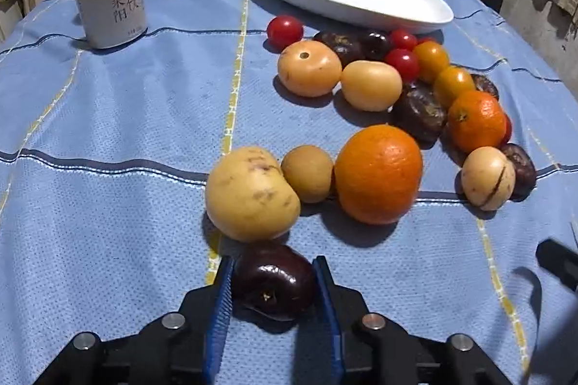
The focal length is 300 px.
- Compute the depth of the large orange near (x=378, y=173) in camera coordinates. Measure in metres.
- 0.118 metres
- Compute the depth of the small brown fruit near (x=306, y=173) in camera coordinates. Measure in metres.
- 0.136 metres
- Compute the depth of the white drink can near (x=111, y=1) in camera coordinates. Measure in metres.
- 0.188 metres
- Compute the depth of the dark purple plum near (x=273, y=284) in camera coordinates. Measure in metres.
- 0.105 metres
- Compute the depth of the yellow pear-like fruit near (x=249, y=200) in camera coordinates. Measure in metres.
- 0.112 metres
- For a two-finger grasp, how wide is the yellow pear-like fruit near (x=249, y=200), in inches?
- 1.4 inches
